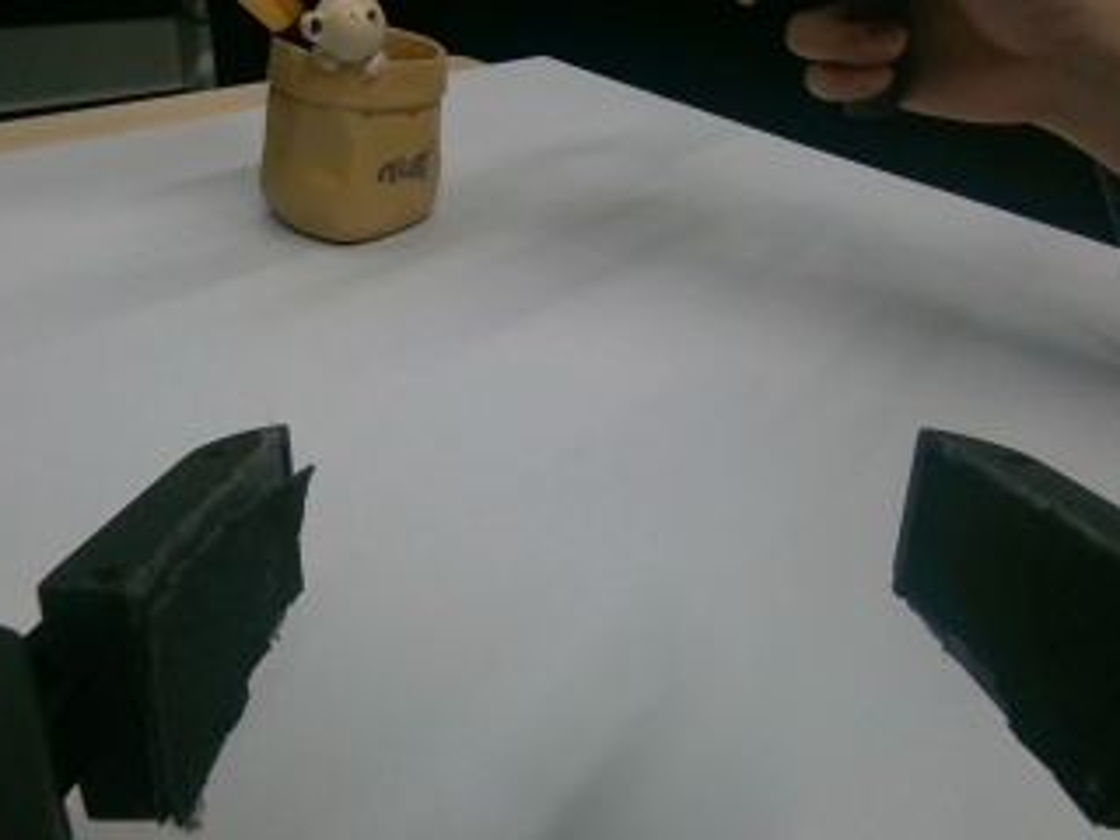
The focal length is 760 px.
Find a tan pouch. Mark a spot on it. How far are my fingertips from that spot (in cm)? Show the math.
Where the fingertips would meet: pixel (596, 470), depth ~ 11.4 cm
Tan pouch: pixel (348, 166), depth ~ 32.2 cm
Ahead = object depth - fingertip depth = 32.2 - 11.4 = 20.8 cm
Right of the fingertips ~ -8.8 cm
Down from the fingertips ~ -11.5 cm
Straight-line distance = sqrt(ahead**2 + right**2 + down**2) = sqrt(20.8**2 + (-8.8)**2 + (-11.5)**2) = 25.3 cm
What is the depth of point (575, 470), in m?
0.25
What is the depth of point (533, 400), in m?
0.28
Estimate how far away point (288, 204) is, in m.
0.34
